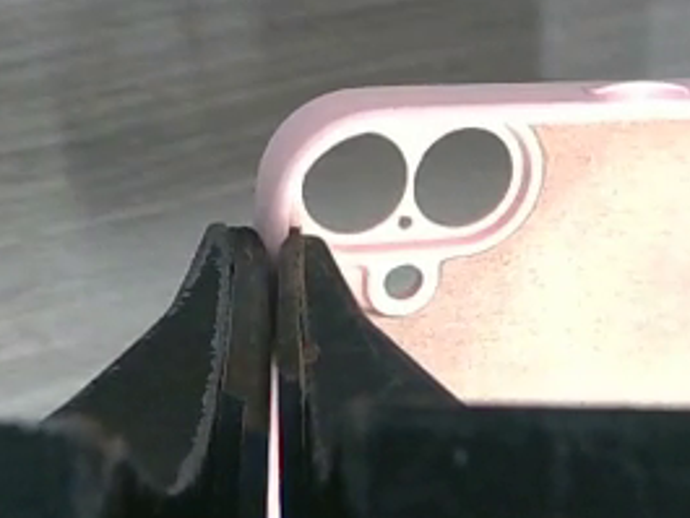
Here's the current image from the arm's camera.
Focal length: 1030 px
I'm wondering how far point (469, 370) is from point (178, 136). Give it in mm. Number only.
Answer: 85
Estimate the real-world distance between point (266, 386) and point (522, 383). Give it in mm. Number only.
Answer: 97
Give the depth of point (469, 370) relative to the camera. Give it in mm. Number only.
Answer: 177
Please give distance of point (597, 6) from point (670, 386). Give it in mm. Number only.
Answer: 111
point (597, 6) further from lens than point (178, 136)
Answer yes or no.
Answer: Yes
